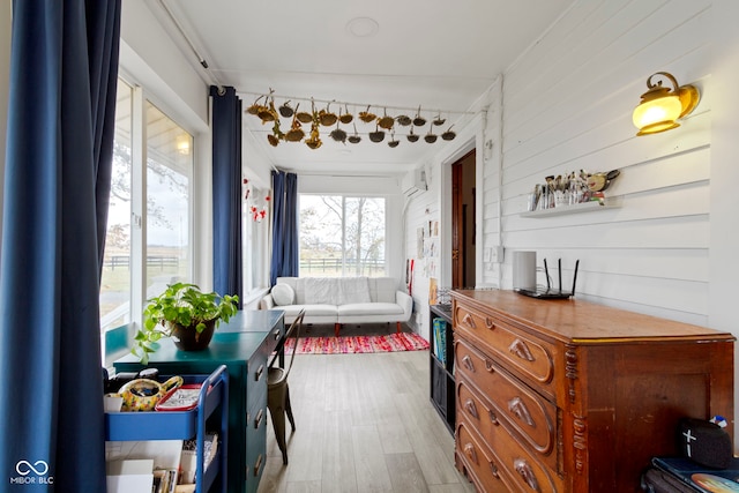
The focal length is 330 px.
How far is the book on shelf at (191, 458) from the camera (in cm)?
109.2
